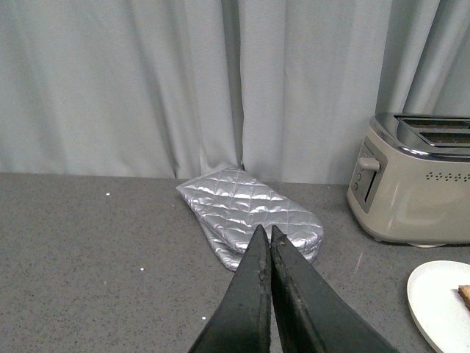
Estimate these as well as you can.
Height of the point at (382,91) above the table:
216 mm.
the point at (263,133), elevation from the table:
128 mm.
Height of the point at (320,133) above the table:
127 mm.
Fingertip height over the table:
292 mm.
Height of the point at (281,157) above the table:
64 mm.
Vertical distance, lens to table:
361 mm.
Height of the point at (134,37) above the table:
296 mm.
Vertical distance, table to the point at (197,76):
236 mm.
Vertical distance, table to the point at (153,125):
130 mm.
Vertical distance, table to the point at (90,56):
263 mm.
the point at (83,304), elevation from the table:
0 mm.
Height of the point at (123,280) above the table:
0 mm.
